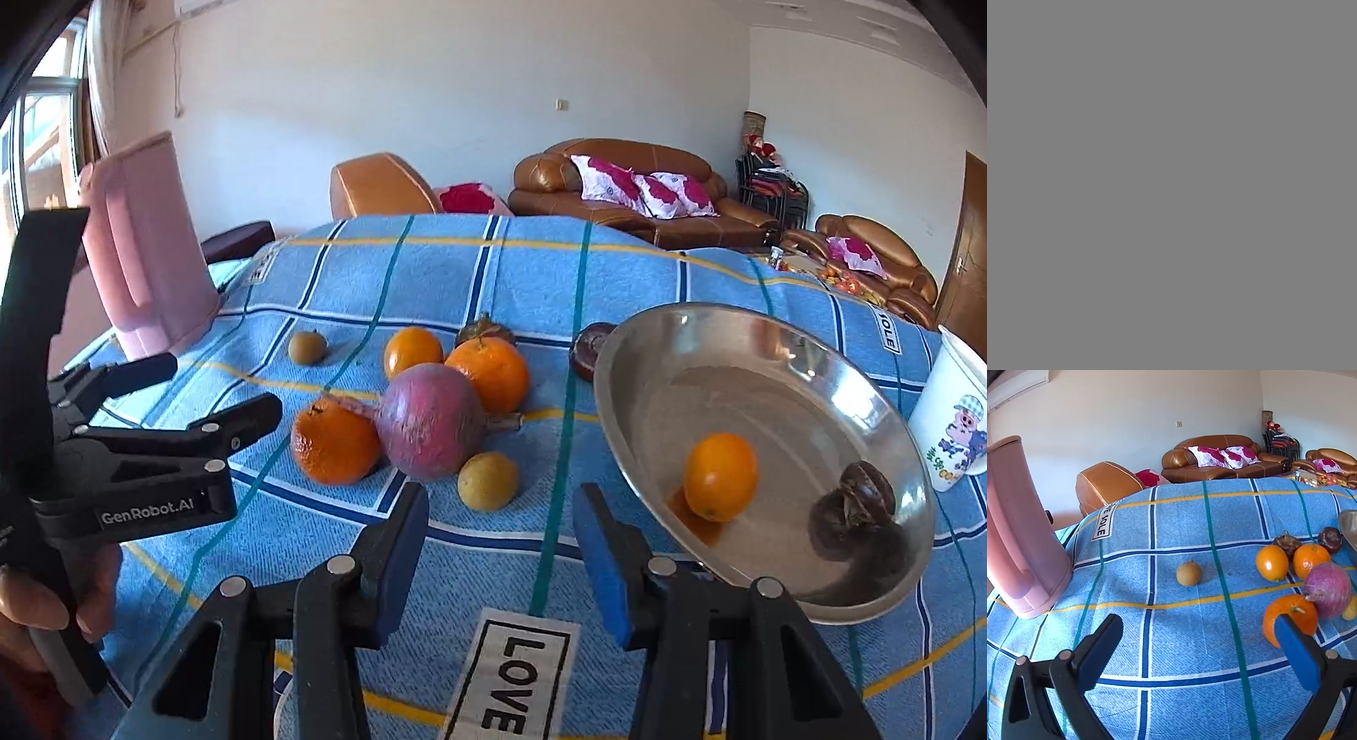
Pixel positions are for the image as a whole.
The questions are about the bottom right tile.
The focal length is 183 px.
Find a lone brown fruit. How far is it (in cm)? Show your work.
Position in the image: (1189, 573)
Opposite edges: (1176, 574), (1202, 574)
Span in the image = 1202 - 1176 = 26 px
Real span ≈ 2.8 cm
Depth = focal length * real span / span in the image = 183 * 2.8 / 26 = 19.7 cm
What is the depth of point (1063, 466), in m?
1.430
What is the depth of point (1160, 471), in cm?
232.8
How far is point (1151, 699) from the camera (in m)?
0.108
